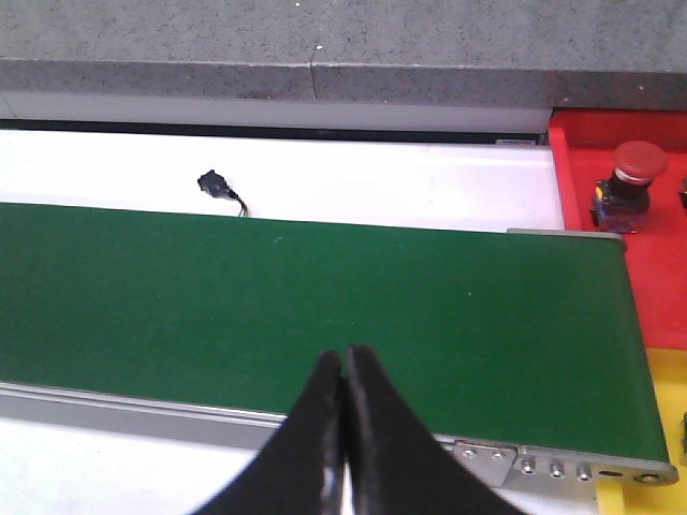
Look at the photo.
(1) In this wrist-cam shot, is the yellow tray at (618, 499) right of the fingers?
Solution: Yes.
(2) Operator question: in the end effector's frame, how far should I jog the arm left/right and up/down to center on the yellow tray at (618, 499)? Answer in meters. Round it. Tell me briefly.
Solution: The gripper should go 0.15 meters right and 0.16 meters down.
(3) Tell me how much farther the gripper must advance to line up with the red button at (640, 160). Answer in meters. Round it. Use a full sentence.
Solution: Along where the gripper points, the separation between its tips and the red button at (640, 160) is 0.28 meters.
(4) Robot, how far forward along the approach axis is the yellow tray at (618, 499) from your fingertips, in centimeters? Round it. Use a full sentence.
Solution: In the pointing direction, the distance still to close between the jaws and the yellow tray at (618, 499) is 12 centimeters.
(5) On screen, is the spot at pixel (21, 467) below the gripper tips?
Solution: Yes.
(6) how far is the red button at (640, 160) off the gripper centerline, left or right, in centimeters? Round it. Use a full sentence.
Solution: The side-to-side move that centers the gripper on the red button at (640, 160) is 22 centimeters right.
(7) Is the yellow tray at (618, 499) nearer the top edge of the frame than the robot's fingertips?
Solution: No.
